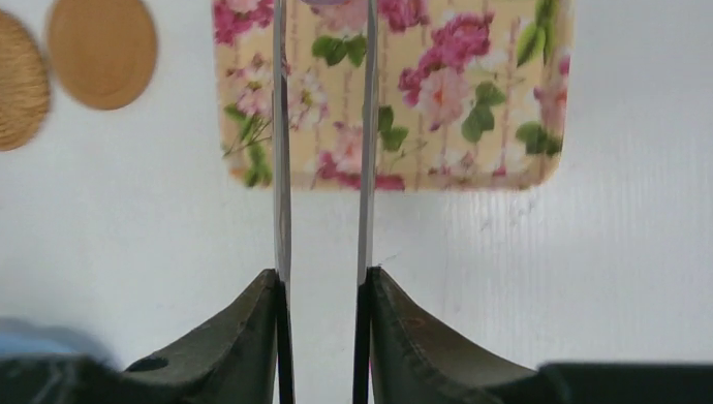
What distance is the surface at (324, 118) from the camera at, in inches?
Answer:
11.8 in
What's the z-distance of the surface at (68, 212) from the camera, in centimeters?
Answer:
34.7 cm
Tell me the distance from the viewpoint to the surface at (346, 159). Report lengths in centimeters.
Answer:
30.2 cm
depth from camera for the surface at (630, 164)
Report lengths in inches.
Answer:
10.9 in
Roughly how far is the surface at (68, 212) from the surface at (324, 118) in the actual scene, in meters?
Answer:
0.227 m
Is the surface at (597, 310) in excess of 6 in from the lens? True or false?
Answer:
true
